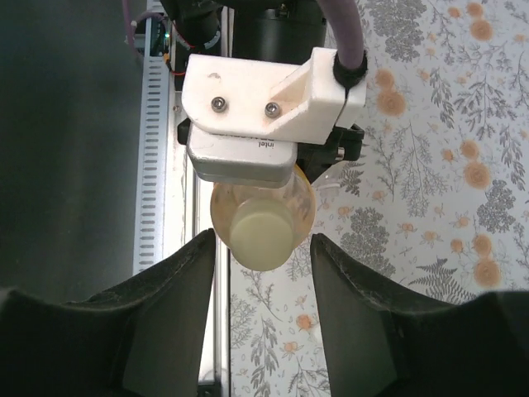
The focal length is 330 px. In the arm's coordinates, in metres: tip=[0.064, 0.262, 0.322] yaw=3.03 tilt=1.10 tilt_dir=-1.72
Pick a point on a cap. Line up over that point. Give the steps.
Cap: at (260, 237)
Where the gripper would land: (262, 239)
Gap right in the picture ≈ -0.001 m
Gap up in the picture ≈ 0.000 m
Picture right, in the arm's axes = (cos(yaw), sin(yaw)) = (cos(3.03), sin(3.03)) = (-0.994, 0.111)
Picture up, in the arm's axes = (-sin(yaw), cos(yaw)) = (-0.111, -0.994)
Move = gap right · picture right + gap up · picture up = -0.001 · (-0.994, 0.111) + 0.000 · (-0.111, -0.994) = (0.001, 0.000) m
Goal = tip + move = (0.064, 0.262) + (0.001, 0.000) = (0.065, 0.262) m
Distance to move = √(0.001² + 0.000²) = 0.001 m
Lined up already (within 0.02 m)? 0.001 < 0.02, so yes
